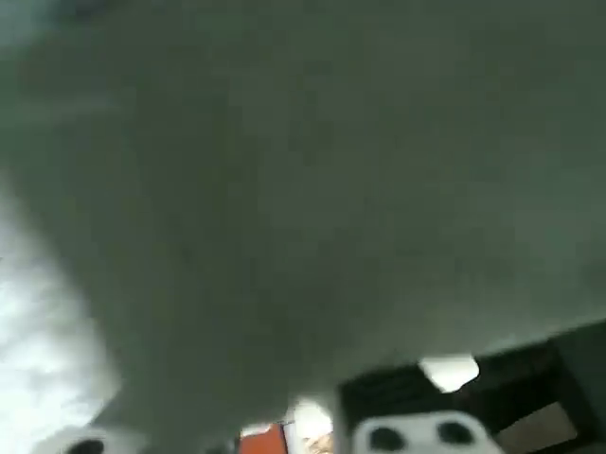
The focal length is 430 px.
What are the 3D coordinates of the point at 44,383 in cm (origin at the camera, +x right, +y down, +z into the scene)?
(-6.9, 4.2, 11.6)

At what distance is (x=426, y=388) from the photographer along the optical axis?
86 millimetres

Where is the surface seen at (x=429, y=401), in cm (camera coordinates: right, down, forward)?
(2.5, 3.3, 8.2)

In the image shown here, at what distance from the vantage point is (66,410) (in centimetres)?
13.5

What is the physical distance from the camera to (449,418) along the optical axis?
7.6cm

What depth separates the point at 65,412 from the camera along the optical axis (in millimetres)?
136

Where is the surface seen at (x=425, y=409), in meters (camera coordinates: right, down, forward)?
(0.023, 0.034, 0.080)

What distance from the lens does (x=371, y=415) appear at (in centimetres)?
8.1

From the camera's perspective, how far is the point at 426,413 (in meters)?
0.078

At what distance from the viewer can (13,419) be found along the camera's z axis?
5.08 inches

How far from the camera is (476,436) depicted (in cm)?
7.2

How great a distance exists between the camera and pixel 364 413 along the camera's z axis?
0.268 ft
